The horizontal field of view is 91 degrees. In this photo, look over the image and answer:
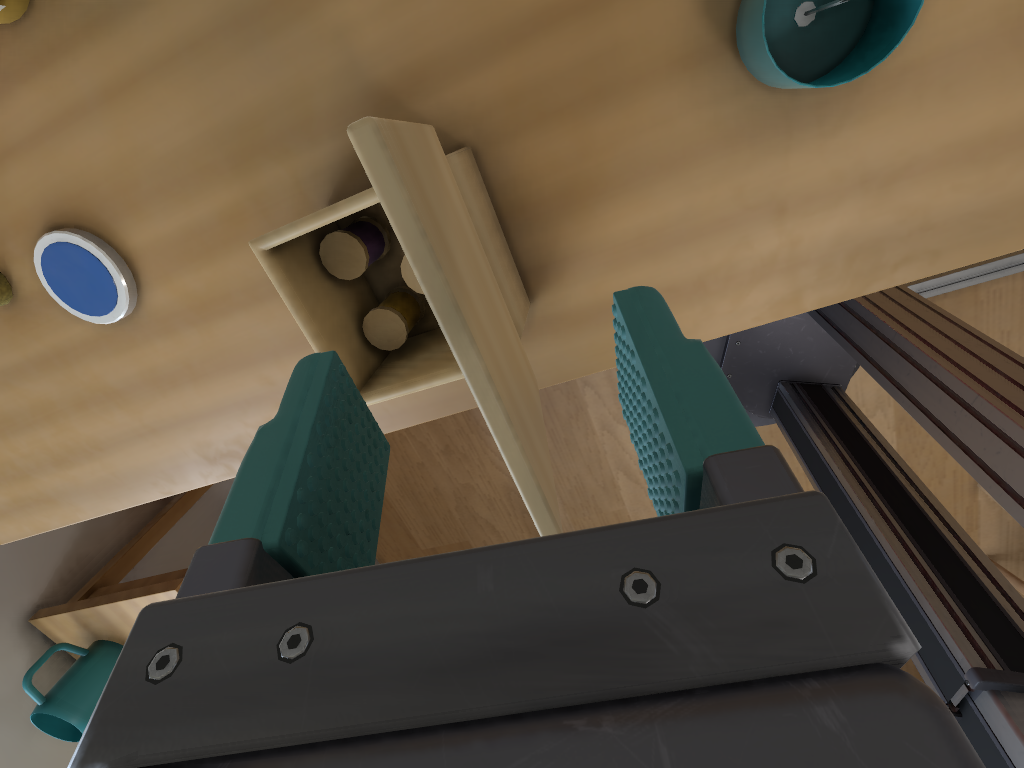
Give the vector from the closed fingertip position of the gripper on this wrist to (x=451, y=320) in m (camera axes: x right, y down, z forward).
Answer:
(-0.012, -0.017, 0.015)

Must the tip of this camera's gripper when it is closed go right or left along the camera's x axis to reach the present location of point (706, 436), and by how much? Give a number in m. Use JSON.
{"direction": "right", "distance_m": 0.037}

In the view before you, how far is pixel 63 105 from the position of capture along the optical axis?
0.359 m

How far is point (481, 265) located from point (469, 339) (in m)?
0.094

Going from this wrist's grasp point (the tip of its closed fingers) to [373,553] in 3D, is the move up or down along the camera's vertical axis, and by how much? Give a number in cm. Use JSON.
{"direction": "down", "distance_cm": 4.2}

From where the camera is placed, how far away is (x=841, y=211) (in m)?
0.329

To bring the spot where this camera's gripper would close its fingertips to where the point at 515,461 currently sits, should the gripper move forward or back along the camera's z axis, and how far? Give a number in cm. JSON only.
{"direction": "forward", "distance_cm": 3.8}

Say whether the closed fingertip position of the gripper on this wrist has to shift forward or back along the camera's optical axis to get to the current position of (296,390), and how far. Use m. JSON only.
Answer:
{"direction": "back", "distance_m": 0.020}

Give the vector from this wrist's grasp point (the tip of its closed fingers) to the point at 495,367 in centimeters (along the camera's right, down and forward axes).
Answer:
(0.0, -0.4, 3.9)

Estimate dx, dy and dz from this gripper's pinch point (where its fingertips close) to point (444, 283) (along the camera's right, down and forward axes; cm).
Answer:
(-1.3, -2.7, 1.0)

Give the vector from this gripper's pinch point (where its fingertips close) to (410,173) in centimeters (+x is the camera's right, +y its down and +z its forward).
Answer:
(-2.3, -5.9, 1.3)

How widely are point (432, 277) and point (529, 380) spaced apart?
12.9 centimetres

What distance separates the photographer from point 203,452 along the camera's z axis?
51.4cm

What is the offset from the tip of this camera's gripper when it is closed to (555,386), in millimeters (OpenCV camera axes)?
(130, 9, 1305)

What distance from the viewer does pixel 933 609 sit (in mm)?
593

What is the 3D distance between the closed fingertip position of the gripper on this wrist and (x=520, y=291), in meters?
0.245

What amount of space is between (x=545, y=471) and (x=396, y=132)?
0.129 meters

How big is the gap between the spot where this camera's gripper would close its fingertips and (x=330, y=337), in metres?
0.226

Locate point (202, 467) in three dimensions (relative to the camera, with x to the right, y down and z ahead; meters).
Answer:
(-0.323, 0.087, 0.525)

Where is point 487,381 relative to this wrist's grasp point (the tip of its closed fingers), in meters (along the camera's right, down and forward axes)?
(-0.001, 0.001, 0.024)
